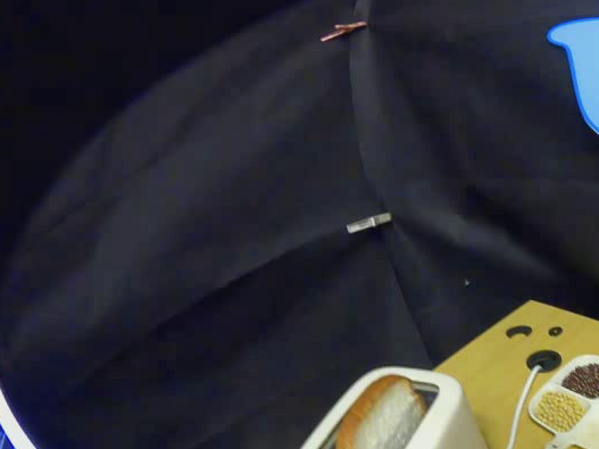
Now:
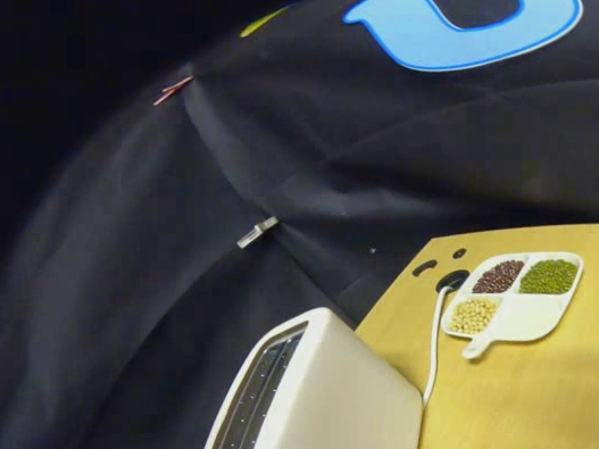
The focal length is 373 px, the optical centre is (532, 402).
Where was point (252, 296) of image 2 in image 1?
[340, 282]
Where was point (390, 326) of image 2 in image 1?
[473, 380]
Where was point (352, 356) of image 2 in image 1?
[468, 431]
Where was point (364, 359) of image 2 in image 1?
[473, 440]
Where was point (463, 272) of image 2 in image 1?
[555, 355]
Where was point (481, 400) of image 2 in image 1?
out of view
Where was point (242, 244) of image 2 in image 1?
[351, 229]
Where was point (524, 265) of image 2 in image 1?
out of view
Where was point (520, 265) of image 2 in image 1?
out of view
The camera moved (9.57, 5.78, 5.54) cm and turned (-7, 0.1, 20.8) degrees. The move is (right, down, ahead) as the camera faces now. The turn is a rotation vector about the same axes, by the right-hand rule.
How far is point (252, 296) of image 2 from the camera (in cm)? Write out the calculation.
Match in image 1: (340, 282)
Lens distortion: too large to triangulate
Depth by eye ≈ 63.4 cm
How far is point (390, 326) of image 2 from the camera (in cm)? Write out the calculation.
Match in image 1: (473, 380)
Lens distortion: too large to triangulate
Depth by eye ≈ 50.0 cm
